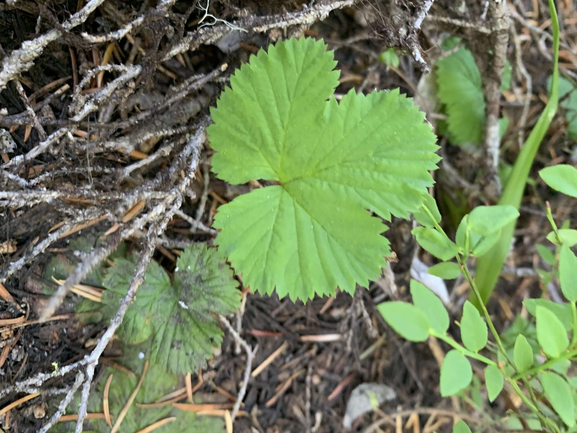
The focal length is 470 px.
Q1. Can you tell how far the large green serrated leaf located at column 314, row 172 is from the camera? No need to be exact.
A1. 12 centimetres

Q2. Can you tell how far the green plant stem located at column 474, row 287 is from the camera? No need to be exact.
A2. 12 centimetres

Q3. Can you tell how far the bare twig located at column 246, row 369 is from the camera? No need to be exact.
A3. 15 centimetres

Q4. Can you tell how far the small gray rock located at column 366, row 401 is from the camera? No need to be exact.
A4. 16 centimetres

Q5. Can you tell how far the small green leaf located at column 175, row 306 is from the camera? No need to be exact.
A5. 13 centimetres

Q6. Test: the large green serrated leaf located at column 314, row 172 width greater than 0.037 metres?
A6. yes

